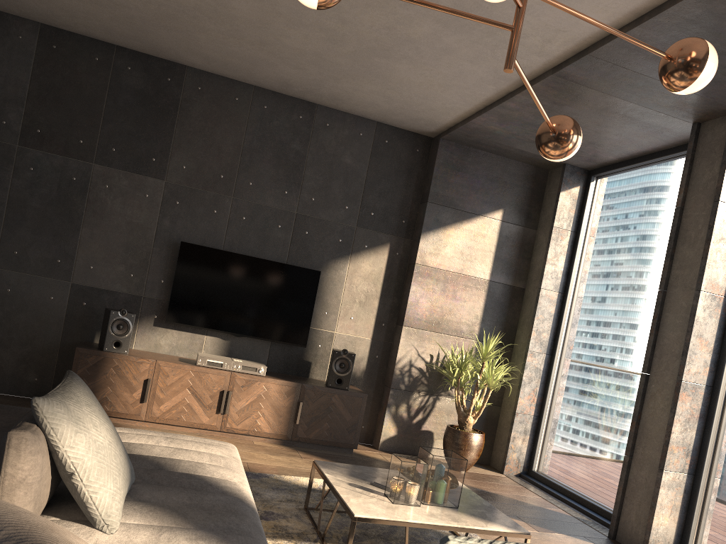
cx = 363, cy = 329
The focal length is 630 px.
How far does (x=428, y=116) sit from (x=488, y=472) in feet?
10.9

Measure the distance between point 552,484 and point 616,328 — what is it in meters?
1.51

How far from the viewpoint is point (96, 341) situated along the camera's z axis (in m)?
5.38

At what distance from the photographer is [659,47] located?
349 cm

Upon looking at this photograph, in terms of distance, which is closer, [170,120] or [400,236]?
[170,120]

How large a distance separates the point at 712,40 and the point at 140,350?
4650 mm

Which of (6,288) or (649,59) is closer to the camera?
(649,59)

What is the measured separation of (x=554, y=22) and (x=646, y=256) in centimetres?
226

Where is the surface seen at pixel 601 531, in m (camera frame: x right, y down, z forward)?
(1.75, 1.48, 4.59)

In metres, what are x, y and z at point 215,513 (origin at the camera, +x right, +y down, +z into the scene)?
(-0.55, 0.69, 2.33)

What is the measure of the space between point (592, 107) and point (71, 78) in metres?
4.14

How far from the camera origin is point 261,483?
4072 mm

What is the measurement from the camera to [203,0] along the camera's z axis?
413cm

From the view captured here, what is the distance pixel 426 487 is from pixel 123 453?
157 cm

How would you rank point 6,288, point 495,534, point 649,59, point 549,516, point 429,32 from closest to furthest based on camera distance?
point 495,534, point 649,59, point 429,32, point 549,516, point 6,288

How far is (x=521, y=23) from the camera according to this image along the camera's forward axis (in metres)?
1.97

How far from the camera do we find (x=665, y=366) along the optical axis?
4299mm

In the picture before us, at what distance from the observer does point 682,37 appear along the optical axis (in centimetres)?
336

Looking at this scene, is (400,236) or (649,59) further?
(400,236)

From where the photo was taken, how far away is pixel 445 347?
6058 mm

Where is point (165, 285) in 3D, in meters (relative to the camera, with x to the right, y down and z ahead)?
(-1.73, -0.39, 5.50)

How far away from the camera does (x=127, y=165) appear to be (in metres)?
5.35

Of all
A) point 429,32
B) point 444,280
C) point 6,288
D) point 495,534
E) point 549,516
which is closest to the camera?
point 495,534
